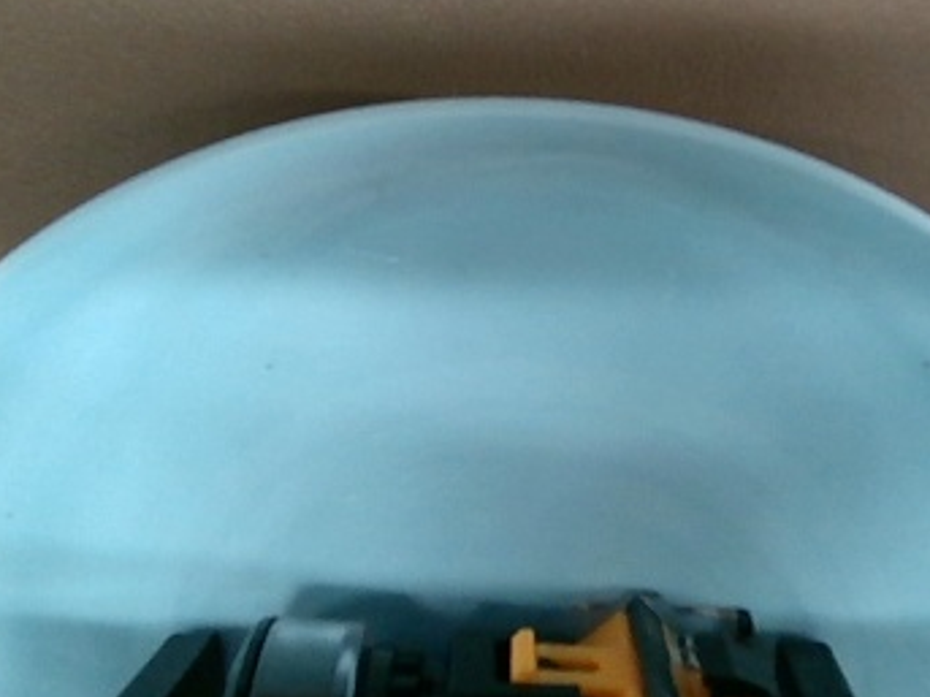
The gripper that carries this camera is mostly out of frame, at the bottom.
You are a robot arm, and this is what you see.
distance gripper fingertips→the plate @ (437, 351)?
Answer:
2.4in away.
